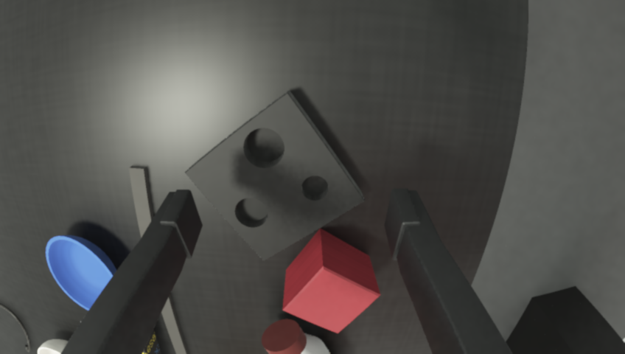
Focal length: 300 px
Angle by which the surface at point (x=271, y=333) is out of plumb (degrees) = 0
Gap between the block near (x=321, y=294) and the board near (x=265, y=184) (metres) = 0.006
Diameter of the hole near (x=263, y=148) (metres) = 0.022
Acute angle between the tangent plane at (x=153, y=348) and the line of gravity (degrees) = 0
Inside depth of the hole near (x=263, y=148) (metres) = 0.011
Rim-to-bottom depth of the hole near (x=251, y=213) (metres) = 0.009
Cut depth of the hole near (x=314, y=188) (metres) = 0.007
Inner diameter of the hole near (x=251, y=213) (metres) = 0.019
